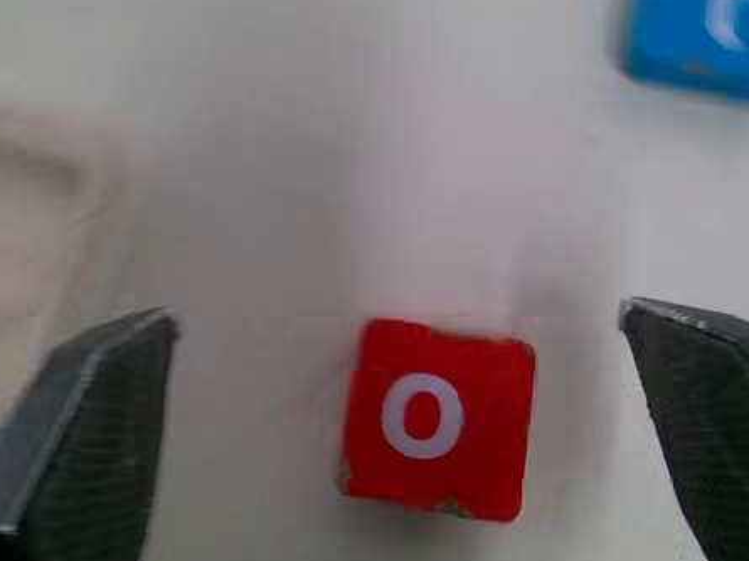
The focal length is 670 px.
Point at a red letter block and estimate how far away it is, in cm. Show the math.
Location: (438, 416)
Opposite edges: (348, 404), (527, 435)
Apparent size = √((527 - 348)² + (435 - 404)²) = 182 px
True size ≈ 3.0 cm
Distance = focal length × true size / apparent size = 670 × 3.0 / 182 = 11.0 cm
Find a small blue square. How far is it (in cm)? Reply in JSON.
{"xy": [717, 7], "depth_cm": 12.5}
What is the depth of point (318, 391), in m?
0.119
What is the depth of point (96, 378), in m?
0.071
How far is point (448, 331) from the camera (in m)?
0.120
